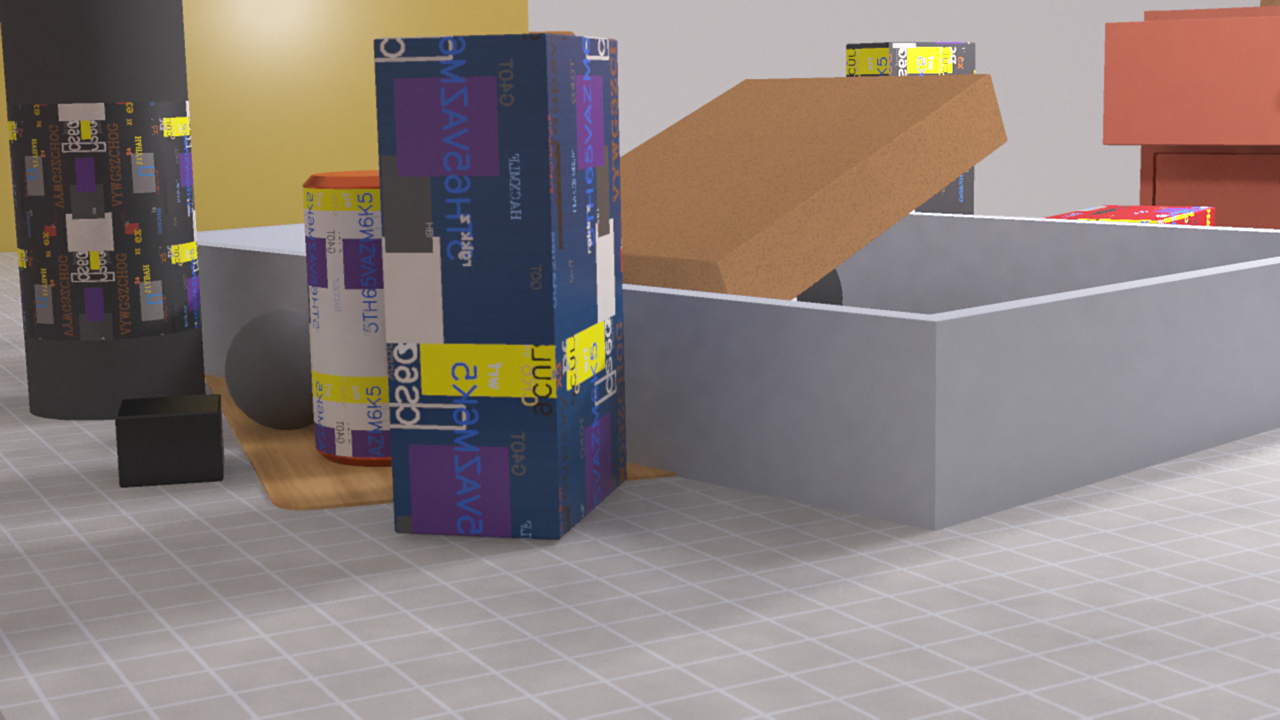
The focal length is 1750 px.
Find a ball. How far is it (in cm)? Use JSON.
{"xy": [273, 370], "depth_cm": 79.2}
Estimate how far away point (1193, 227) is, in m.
0.960
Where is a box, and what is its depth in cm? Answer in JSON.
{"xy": [501, 280], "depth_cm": 60.1}
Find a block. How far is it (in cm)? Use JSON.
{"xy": [170, 440], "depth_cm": 71.5}
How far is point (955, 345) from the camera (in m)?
0.617
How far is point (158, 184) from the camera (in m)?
0.864
